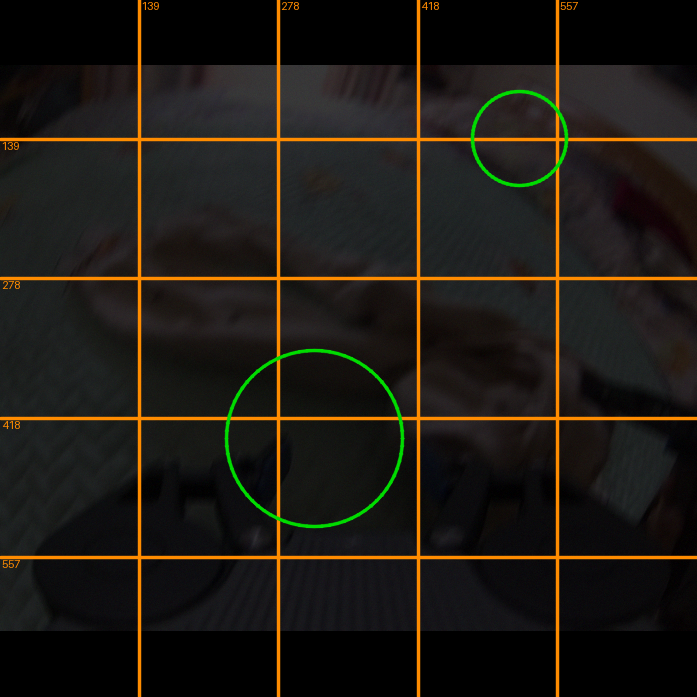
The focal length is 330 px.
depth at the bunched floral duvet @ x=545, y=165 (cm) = 76
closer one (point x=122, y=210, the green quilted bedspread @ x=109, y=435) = green quilted bedspread @ x=109, y=435
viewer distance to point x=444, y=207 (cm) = 54
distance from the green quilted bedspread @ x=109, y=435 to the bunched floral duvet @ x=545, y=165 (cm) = 119
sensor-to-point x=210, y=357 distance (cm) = 22
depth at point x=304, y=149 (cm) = 54
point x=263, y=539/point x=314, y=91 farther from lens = point x=314, y=91
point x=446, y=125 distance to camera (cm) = 110
